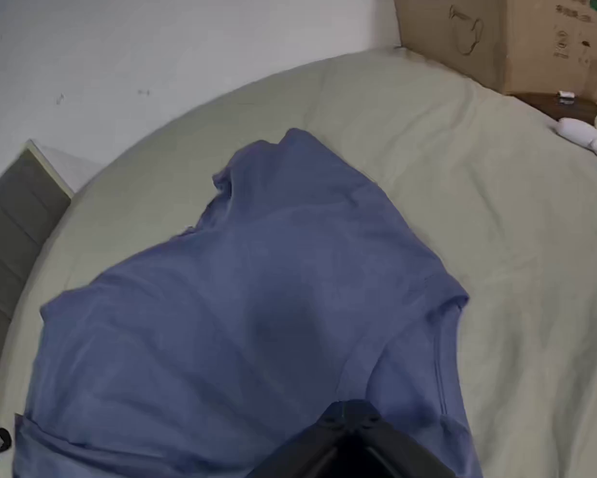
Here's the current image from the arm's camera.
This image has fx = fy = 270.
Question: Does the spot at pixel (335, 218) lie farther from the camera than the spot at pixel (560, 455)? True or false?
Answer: true

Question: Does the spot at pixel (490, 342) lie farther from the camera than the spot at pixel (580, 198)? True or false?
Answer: false

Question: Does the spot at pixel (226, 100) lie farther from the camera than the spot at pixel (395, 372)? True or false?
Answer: true

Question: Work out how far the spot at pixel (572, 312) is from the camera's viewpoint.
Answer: 13.3 cm from the camera.

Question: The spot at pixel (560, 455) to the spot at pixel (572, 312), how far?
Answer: It's about 11.2 cm.

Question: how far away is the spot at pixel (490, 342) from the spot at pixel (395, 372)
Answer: approx 7.4 cm

